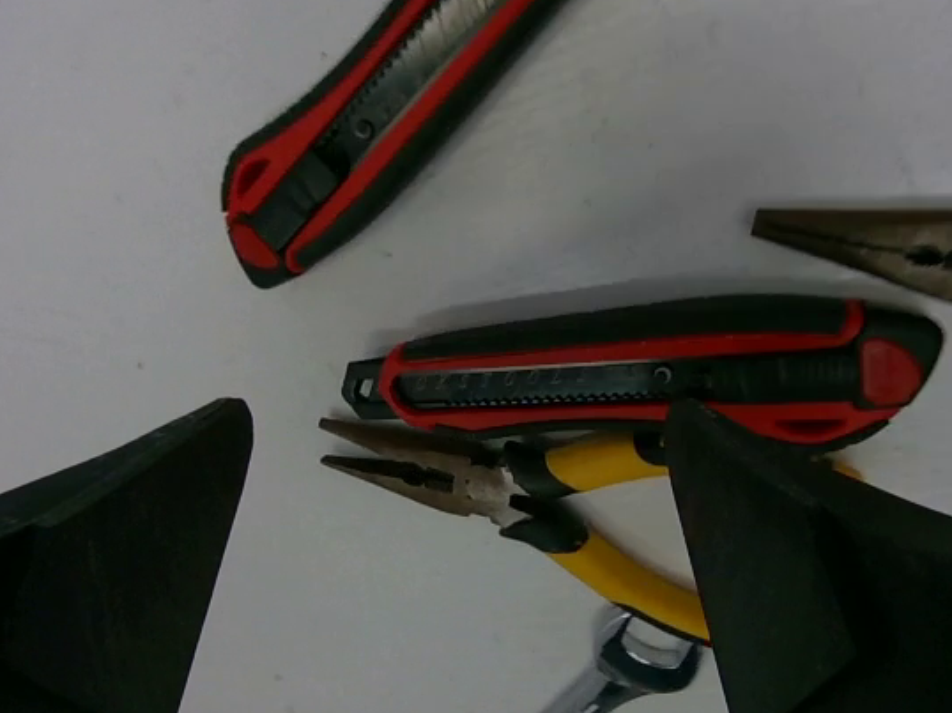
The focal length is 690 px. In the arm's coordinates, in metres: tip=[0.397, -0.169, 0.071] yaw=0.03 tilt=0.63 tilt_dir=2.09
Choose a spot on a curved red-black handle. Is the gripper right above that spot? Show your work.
Curved red-black handle: pixel (298, 199)
Going straight down, the gripper lands at: (511, 348)
Error right in the picture ≈ -0.060 m
Error up in the picture ≈ 0.038 m
Picture right, in the arm's axes = (cos(yaw), sin(yaw)) = (cos(0.03), sin(0.03)) = (1.000, 0.030)
Picture up, in the arm's axes = (-sin(yaw), cos(yaw)) = (-0.030, 1.000)
Move = error right × picture right + error up × picture up = -0.060 × (1.000, 0.030) + 0.038 × (-0.030, 1.000) = (-0.061, 0.036) m
Target = tip + move = (0.397, -0.169) + (-0.061, 0.036) = (0.336, -0.133) m
Length of the move = √((-0.061)² + 0.036²) = 0.071 m
Lined up (within 0.02 m)? 0.071 ≥ 0.02, so no
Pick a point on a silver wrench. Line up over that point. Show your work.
Silver wrench: pixel (629, 667)
Going straight down, the gripper lands at: (511, 348)
Error right in the picture ≈ 0.037 m
Error up in the picture ≈ -0.115 m
Picture right, in the arm's axes = (cos(yaw), sin(yaw)) = (cos(0.03), sin(0.03)) = (1.000, 0.030)
Picture up, in the arm's axes = (-sin(yaw), cos(yaw)) = (-0.030, 1.000)
Move = error right × picture right + error up × picture up = 0.037 × (1.000, 0.030) + (-0.115) × (-0.030, 1.000) = (0.040, -0.114) m
Target = tip + move = (0.397, -0.169) + (0.040, -0.114) = (0.437, -0.283) m
Length of the move = √(0.040² + (-0.114)²) = 0.121 m
Already lined up (within 0.02 m)? 0.121 ≥ 0.02, so no
